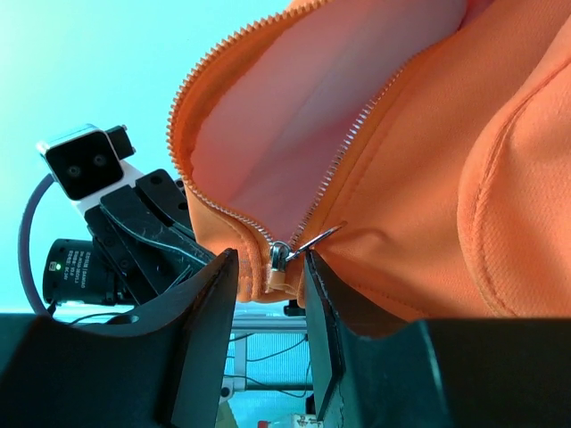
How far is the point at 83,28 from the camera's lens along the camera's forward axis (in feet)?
2.13

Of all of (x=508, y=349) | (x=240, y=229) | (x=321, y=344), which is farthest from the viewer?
(x=240, y=229)

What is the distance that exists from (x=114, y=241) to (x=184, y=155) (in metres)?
0.12

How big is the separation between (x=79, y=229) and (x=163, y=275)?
65.1cm

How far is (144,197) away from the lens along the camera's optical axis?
0.23 metres

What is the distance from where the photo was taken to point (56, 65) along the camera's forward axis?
669mm

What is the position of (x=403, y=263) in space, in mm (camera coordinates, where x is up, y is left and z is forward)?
(-18, -47, 139)

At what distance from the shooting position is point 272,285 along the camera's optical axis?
16.5 centimetres

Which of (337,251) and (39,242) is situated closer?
(337,251)

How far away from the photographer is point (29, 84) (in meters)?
0.68

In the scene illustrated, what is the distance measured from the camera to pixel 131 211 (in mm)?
221

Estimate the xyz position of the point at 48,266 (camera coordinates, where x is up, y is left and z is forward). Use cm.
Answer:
(-3.7, 18.9, 27.6)

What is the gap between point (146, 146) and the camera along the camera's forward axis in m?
0.72

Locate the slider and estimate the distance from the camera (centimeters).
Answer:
(279, 257), 15.6 centimeters

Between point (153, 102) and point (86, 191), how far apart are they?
0.52 meters

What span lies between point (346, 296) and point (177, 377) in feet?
0.15

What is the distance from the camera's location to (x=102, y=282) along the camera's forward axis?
283 mm

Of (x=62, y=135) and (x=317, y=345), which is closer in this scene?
(x=317, y=345)
